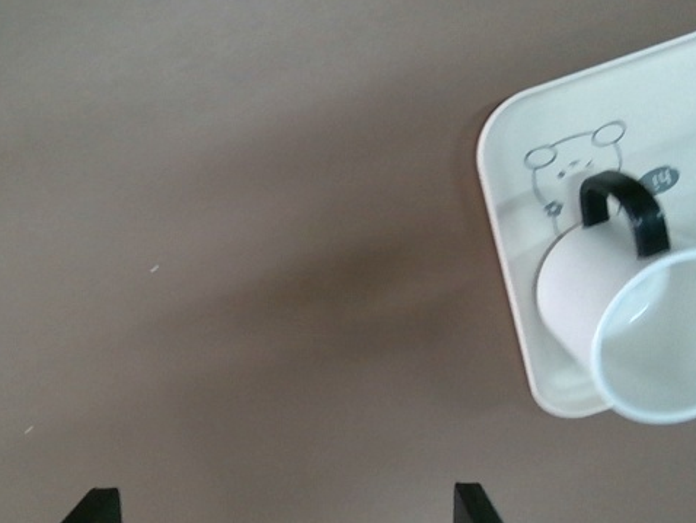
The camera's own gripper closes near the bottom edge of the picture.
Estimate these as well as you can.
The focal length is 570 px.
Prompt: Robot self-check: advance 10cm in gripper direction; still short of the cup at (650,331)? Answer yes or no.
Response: yes

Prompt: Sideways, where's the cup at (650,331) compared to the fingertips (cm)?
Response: right: 21.7cm

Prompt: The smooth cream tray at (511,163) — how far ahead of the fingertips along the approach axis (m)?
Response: 0.171m

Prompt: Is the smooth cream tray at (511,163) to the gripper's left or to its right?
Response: right

